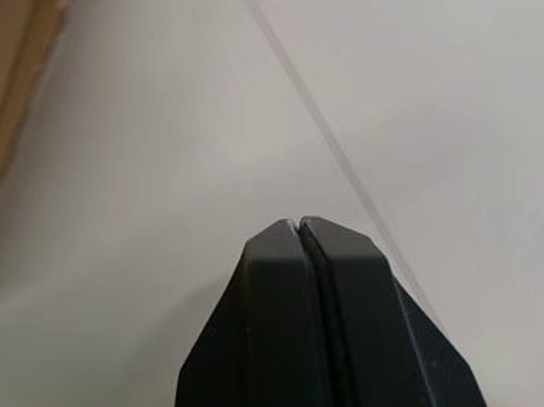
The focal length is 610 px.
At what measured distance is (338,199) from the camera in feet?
0.620

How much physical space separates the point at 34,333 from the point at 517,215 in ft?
0.578

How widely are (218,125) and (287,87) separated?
0.103 ft

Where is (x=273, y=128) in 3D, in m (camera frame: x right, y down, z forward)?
(0.000, -0.023, 0.185)

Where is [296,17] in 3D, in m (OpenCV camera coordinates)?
(0.008, -0.064, 0.207)

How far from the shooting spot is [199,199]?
16.3 cm

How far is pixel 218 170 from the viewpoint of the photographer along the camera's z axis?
17.0 cm

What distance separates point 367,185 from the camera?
0.646 feet

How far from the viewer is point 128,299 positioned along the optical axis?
14.4 cm

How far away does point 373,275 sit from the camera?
2.89 inches

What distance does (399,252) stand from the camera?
0.194 meters

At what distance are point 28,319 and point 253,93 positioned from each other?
0.308 ft

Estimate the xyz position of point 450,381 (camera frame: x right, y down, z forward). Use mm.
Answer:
(19, 19, 66)

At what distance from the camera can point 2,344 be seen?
0.128 metres

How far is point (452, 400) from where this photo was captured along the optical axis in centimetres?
6.4

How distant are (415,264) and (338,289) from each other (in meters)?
0.131
